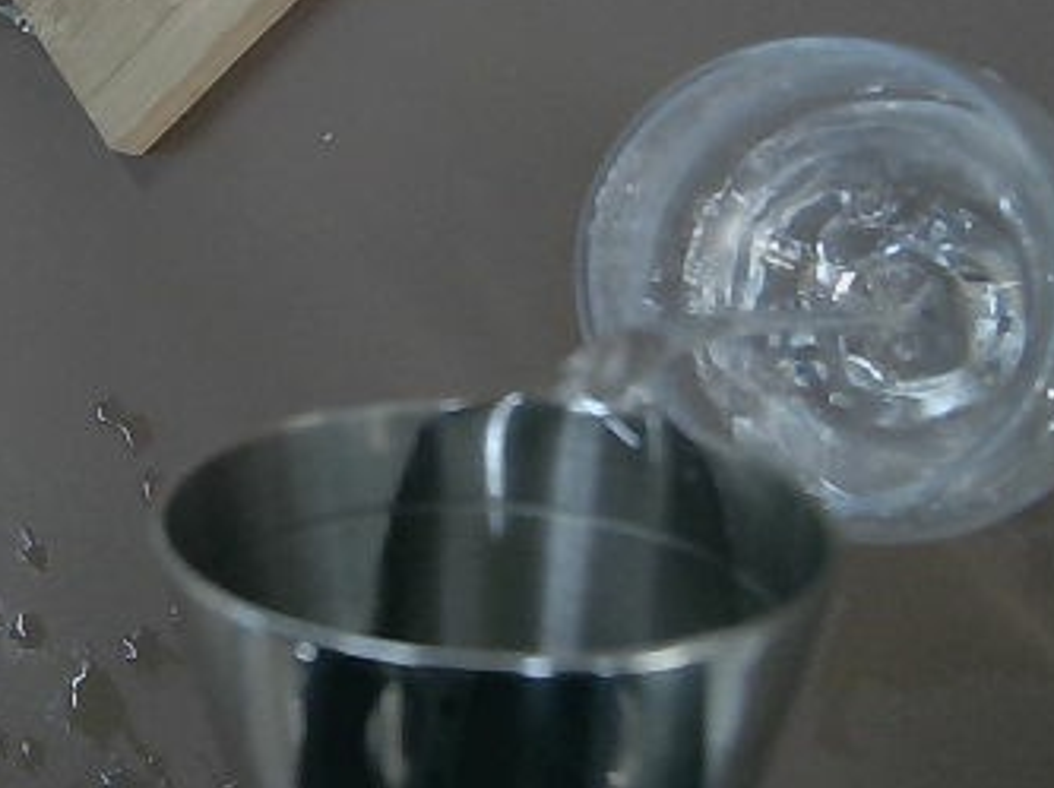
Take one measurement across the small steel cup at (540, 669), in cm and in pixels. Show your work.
Actual span ~ 7.7 cm
Edges: (204, 669), (799, 669)
Span in the image = 799 - 204 = 595 px
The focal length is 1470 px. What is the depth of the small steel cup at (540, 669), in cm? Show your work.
Distance = focal length * actual span / span in the image = 1470 * 7.7 / 595 = 19.0 cm
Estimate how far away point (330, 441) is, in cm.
22.4
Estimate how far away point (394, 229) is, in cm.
44.2
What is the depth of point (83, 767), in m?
0.474
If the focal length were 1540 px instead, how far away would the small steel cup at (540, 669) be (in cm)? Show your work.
Distance = focal length * actual span / span in the image = 1540 * 7.7 / 595 = 19.9 cm
